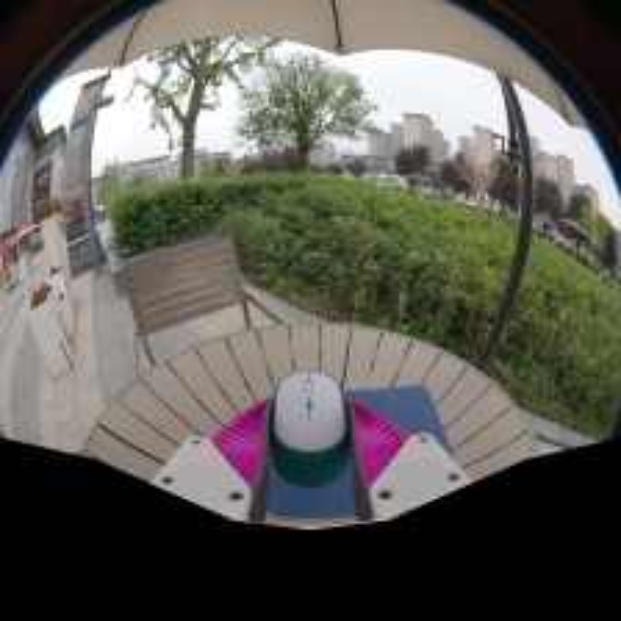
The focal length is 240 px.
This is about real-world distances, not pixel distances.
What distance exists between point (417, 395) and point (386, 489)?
0.342m

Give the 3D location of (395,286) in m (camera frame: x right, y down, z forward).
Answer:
(0.579, -0.156, 1.599)

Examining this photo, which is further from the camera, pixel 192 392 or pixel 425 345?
pixel 425 345

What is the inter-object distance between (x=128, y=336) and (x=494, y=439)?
1052 millimetres

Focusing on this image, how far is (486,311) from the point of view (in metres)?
1.103

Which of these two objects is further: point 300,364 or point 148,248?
point 148,248

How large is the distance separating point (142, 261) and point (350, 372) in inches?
31.56

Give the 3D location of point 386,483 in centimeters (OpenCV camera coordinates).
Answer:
(2.7, 6.3, 6.7)

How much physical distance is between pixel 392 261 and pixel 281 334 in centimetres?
131.8

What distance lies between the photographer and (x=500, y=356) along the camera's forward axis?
3.682ft

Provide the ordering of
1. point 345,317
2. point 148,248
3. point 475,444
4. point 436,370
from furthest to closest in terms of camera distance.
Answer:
point 148,248
point 345,317
point 436,370
point 475,444

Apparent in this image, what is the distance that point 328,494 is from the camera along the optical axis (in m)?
0.227

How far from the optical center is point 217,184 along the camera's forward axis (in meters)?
2.831

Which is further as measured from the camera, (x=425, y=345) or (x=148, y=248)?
(x=148, y=248)

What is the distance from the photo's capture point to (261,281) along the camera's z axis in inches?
94.70

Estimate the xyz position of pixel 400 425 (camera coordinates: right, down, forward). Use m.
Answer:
(0.133, 0.172, 0.312)

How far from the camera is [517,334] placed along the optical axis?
102.4 cm

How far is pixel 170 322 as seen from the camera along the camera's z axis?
79.8cm

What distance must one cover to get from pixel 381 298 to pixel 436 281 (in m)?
0.464

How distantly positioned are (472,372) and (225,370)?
483 mm

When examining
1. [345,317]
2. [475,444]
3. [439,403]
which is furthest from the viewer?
[345,317]

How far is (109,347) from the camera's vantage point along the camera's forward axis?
1.459 metres

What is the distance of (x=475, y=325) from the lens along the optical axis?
46.95 inches
